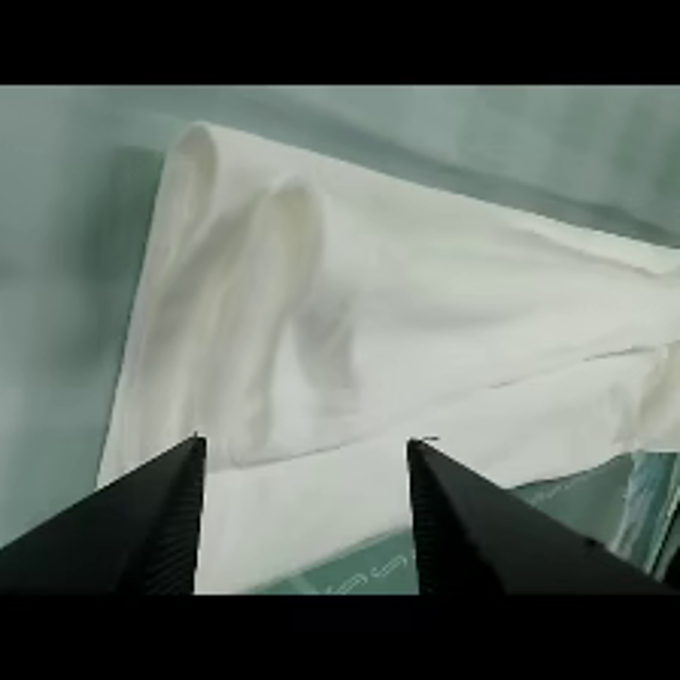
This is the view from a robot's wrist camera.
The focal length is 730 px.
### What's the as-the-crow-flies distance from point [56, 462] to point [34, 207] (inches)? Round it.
approx. 3 in

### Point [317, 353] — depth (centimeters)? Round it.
approx. 25 cm

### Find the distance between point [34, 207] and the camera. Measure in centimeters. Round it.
approx. 16 cm

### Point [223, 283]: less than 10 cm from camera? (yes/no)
no

